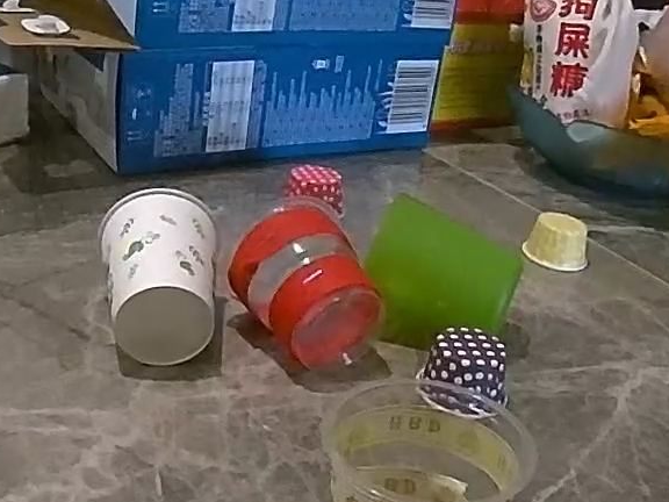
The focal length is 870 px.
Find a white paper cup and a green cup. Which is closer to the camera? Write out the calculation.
White paper cup: at (157, 272), depth ≈ 42.9 cm
Green cup: at (441, 272), depth ≈ 48.2 cm
Depths: 42.9 < 48.2
Answer: white paper cup
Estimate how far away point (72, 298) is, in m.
0.500
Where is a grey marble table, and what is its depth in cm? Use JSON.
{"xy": [79, 446], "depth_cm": 38.9}
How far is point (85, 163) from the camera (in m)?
0.687
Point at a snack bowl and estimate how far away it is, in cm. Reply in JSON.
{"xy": [631, 150], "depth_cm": 71.4}
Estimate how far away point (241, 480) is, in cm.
38.5
